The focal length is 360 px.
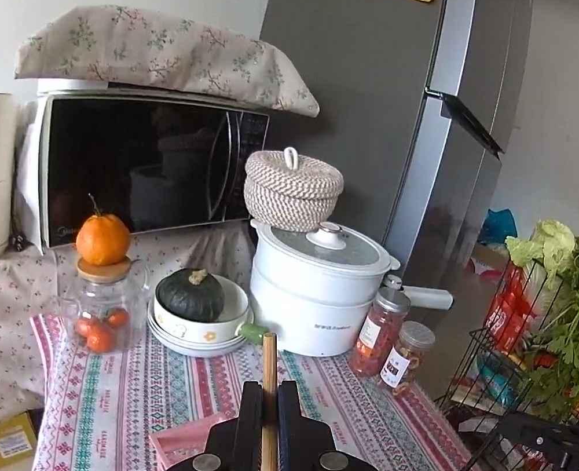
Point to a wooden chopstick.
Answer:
[268,367]

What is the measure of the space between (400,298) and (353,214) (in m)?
0.344

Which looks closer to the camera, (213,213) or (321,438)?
(321,438)

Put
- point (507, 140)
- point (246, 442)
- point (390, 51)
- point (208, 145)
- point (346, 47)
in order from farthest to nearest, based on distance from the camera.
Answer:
point (507, 140)
point (346, 47)
point (390, 51)
point (208, 145)
point (246, 442)

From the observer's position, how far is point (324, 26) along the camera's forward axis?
84.3cm

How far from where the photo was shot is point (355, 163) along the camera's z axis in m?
0.839

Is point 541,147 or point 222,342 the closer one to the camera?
point 222,342

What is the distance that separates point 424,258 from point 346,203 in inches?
9.61

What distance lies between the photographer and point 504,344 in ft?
1.800

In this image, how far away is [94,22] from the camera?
1.293 ft

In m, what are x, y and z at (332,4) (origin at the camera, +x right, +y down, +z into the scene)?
(0.122, -0.634, 0.815)

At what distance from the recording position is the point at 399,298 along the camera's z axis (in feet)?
1.802

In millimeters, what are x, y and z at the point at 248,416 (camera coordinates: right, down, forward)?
(-12, 52, 92)

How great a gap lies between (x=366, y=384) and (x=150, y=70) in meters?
0.627

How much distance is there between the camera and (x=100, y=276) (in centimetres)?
44.7

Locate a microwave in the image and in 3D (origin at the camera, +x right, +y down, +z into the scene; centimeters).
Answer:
(142, 170), at (-25.6, -12.4, 58.8)

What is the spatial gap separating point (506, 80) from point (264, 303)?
1.091m

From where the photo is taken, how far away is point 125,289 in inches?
19.35

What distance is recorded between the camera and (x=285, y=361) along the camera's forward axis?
0.564 m
